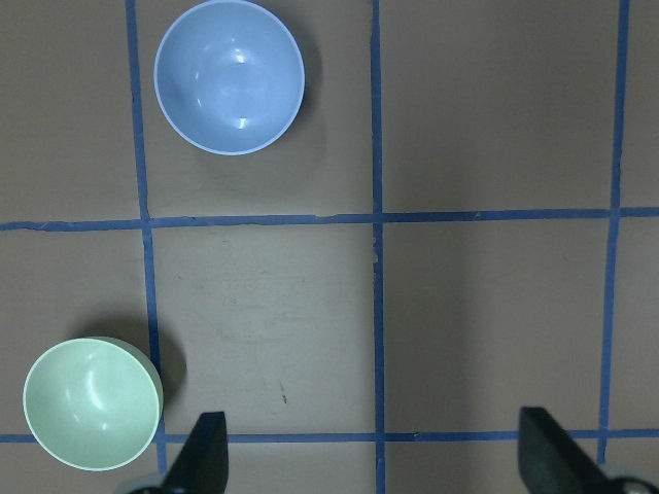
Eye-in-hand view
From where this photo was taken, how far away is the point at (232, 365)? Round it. about 0.52 m
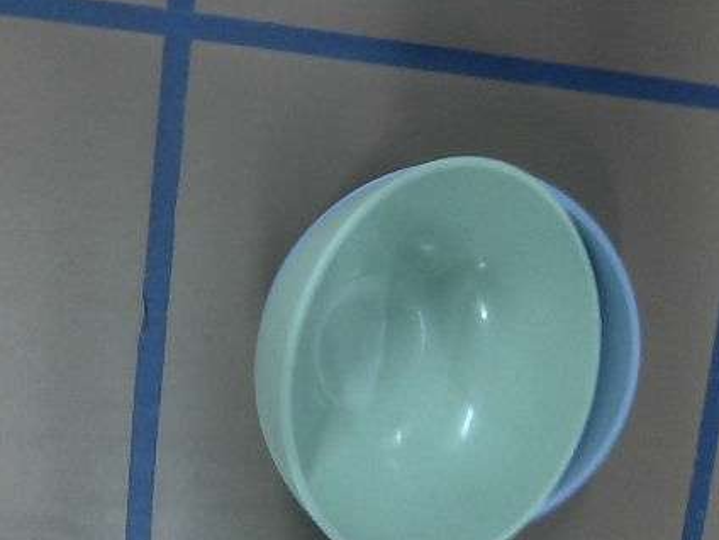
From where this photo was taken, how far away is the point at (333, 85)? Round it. about 0.31 m
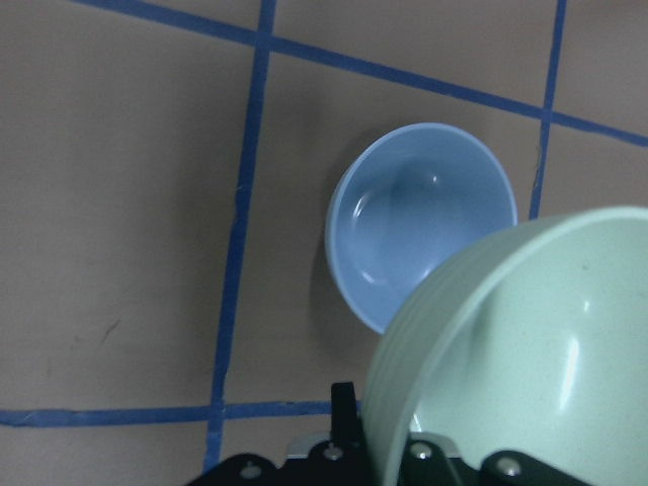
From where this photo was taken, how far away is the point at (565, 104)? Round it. about 0.39 m
